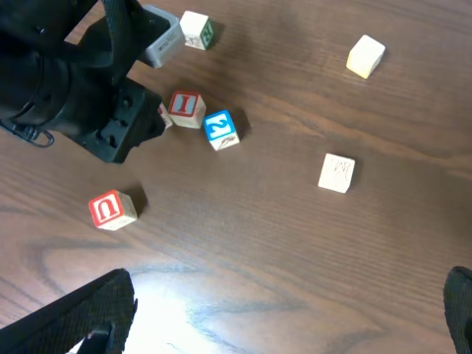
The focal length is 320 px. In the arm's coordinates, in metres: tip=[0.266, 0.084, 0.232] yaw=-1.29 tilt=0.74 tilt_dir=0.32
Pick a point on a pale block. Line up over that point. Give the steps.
Pale block: at (336, 176)
Spot straight below the gripper: (292, 281)
Offset right in the image ≈ 0.044 m
Offset up in the image ≈ 0.103 m
Image right, in the arm's axes = (cos(yaw), sin(yaw)) = (cos(-1.29), sin(-1.29)) = (0.277, -0.961)
Image up, in the arm's axes = (-sin(yaw), cos(yaw)) = (0.961, 0.277)
Move = offset right * image right + offset up * image up = 0.044 * (0.277, -0.961) + 0.103 * (0.961, 0.277) = (0.111, -0.014) m
Target = tip + move = (0.266, 0.084) + (0.111, -0.014) = (0.377, 0.070) m
Distance to move = sqrt(0.111^2 + (-0.014)^2) = 0.112 m
Already lined up (within 0.02 m)? 0.112 >= 0.02, so no
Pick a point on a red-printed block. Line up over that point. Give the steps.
Red-printed block: at (113, 211)
Spot straight below the gripper: (292, 281)
Offset right in the image ≈ -0.180 m
Offset up in the image ≈ 0.064 m
Image right, in the arm's axes = (cos(yaw), sin(yaw)) = (cos(-1.29), sin(-1.29)) = (0.277, -0.961)
Image up, in the arm's axes = (-sin(yaw), cos(yaw)) = (0.961, 0.277)
Move = offset right * image right + offset up * image up = -0.180 * (0.277, -0.961) + 0.064 * (0.961, 0.277) = (0.012, 0.191) m
Target = tip + move = (0.266, 0.084) + (0.012, 0.191) = (0.278, 0.275) m
Distance to move = sqrt(0.012^2 + 0.191^2) = 0.191 m
Already lined up (within 0.02 m)? 0.191 >= 0.02, so no
